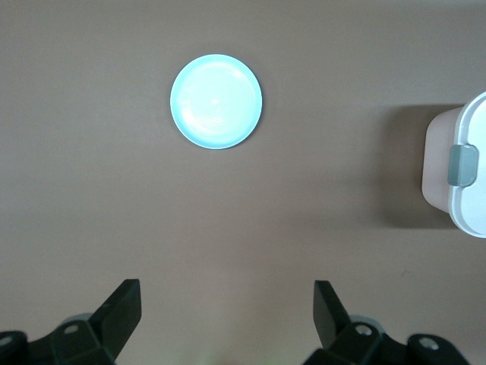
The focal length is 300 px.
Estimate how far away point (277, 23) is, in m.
0.579
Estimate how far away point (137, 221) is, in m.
0.648
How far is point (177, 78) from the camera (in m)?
0.583
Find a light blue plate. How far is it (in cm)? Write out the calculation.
Pixel: (216, 91)
Edges: (183, 68), (248, 134)
Size in the image = √((248 − 183)² + (134 − 68)²) = 93 px
Physical size ≈ 18.3 cm
Depth = focal length × physical size ÷ size in the image = 300 × 18.3 ÷ 93 = 59.0 cm
